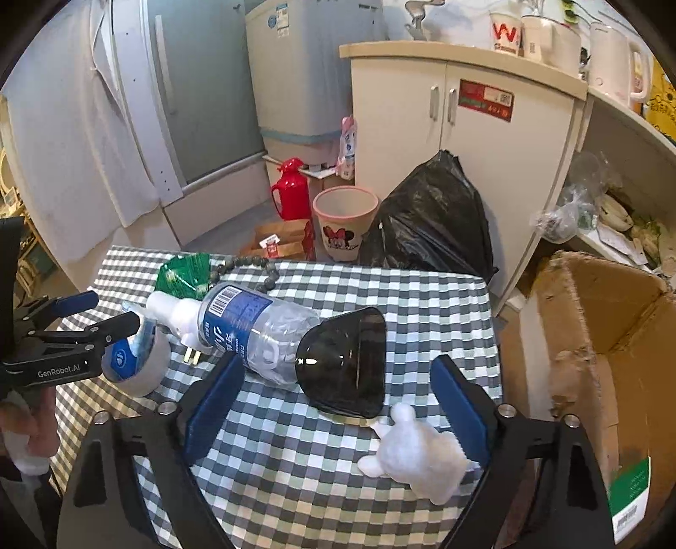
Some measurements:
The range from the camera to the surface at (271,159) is 1.15m.
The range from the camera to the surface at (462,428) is 0.07m.
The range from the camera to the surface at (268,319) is 0.18m.
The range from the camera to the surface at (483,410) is 0.07m.
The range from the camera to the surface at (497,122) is 0.45m.
